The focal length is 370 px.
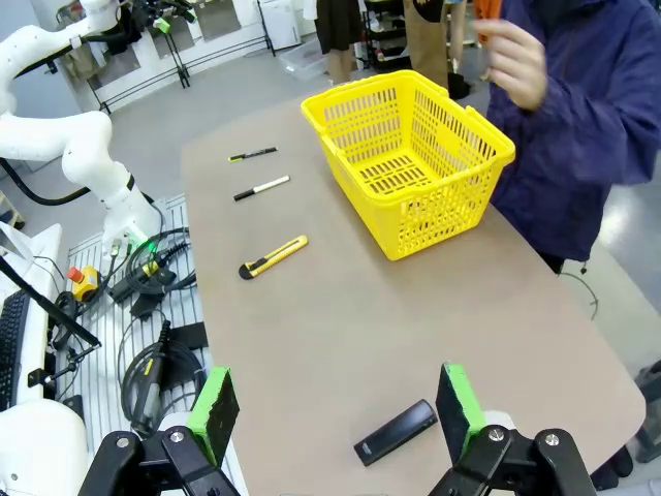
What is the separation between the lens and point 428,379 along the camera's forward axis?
0.515 meters

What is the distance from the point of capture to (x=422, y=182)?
2.501ft

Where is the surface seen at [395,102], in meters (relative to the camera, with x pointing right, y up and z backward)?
(0.140, 0.334, -0.752)

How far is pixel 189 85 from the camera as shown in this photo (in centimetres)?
367.6

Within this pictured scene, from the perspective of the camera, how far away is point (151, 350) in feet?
2.528

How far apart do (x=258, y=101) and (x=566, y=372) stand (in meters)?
3.161

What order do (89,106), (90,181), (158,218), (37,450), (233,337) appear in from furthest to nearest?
(89,106)
(158,218)
(90,181)
(233,337)
(37,450)

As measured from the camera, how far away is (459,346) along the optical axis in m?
0.538

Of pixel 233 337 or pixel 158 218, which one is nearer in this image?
pixel 233 337

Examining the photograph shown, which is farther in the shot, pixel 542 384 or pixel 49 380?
pixel 49 380

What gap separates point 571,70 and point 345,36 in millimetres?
1911

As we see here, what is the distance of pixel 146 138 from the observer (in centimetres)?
306.4

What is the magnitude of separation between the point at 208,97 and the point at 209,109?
27.8cm

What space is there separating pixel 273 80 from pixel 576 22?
10.646 feet

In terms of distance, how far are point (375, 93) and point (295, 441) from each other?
2.186 feet

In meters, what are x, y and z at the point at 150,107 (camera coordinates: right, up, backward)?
(-1.953, 1.627, -3.519)

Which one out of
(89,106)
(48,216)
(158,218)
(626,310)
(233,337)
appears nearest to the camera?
(233,337)

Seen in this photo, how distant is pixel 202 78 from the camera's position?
3.712 metres

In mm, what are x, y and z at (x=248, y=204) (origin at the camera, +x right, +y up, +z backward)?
(-183, 120, -822)

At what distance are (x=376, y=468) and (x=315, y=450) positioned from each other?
9.0 cm

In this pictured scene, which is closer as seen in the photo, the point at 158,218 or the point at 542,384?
the point at 542,384

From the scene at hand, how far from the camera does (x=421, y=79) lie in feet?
2.271

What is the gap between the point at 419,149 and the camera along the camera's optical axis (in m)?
0.786
